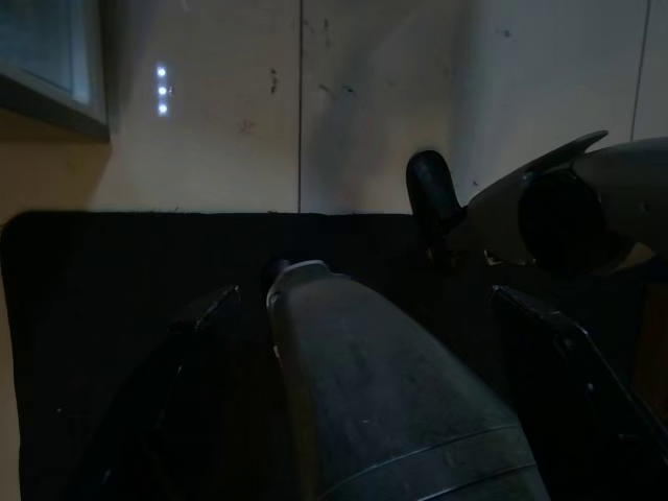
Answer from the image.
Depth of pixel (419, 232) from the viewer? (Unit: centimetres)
63.8 centimetres

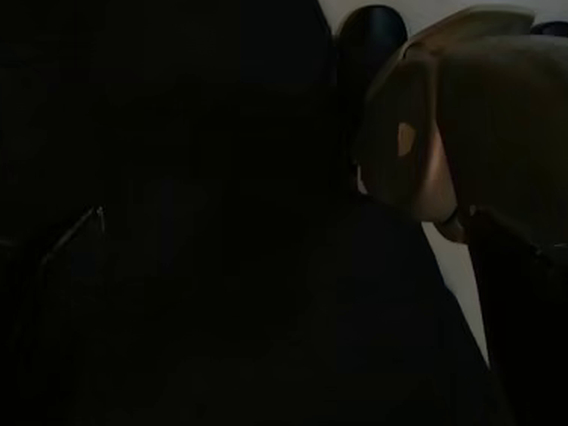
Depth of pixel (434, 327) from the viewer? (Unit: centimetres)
60.0 centimetres

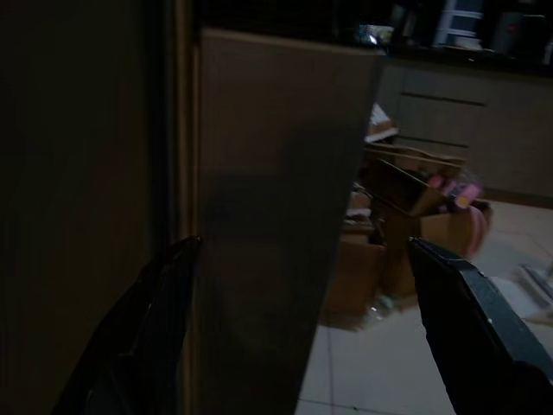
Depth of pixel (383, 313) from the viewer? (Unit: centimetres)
99.5 centimetres

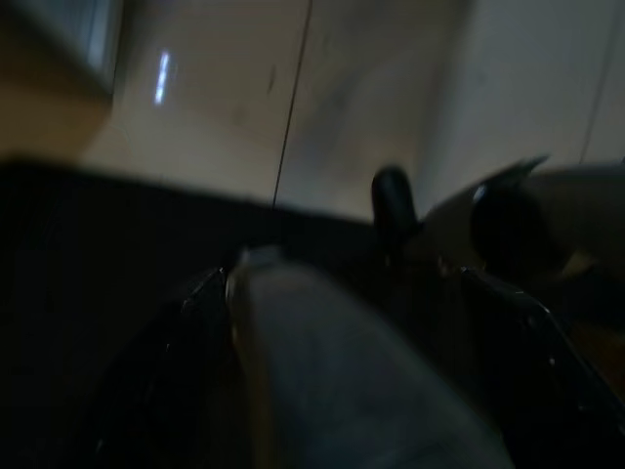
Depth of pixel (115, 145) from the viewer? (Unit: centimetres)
54.2 centimetres

